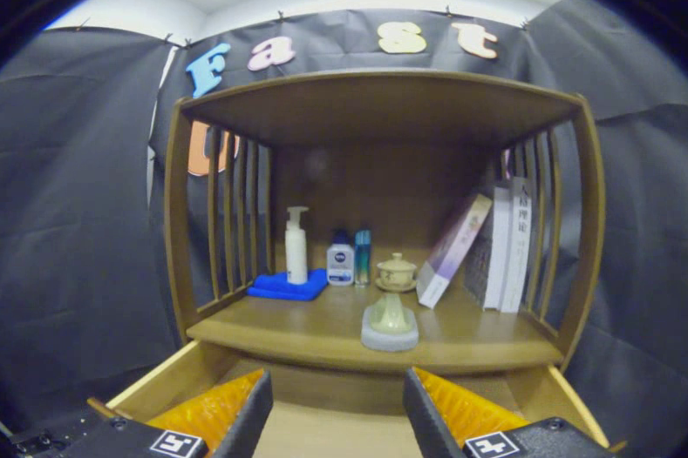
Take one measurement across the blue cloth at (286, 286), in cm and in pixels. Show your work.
Actual size ≈ 16.4 cm
Opposite edges: (247, 291), (326, 283)
Apparent size = √((326 - 247)² + (291 - 283)²) = 79 px
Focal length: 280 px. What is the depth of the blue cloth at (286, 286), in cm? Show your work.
Depth = focal length · actual size / apparent size = 280 · 16.4 / 79 = 58.1 cm
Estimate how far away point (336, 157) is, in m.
0.590
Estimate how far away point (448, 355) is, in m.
0.309
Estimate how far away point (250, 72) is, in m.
0.823
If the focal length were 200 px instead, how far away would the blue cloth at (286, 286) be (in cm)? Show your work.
Depth = focal length · actual size / apparent size = 200 · 16.4 / 79 = 41.5 cm
